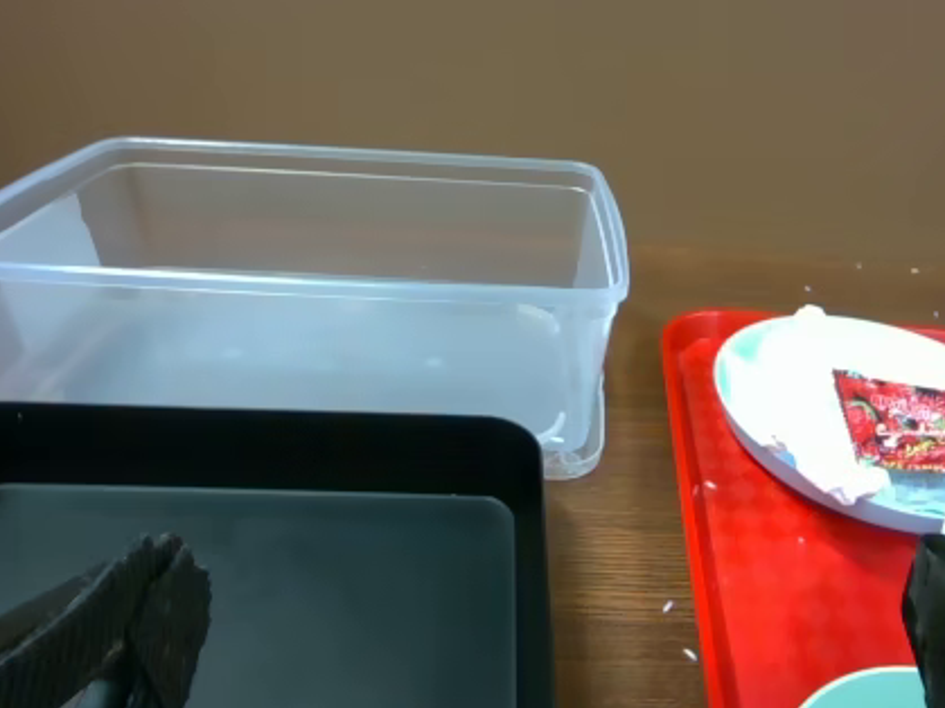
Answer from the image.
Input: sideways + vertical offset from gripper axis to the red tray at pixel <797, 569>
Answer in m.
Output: 0.106 m right, then 0.169 m down
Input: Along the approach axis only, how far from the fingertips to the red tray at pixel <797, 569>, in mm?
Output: 167 mm
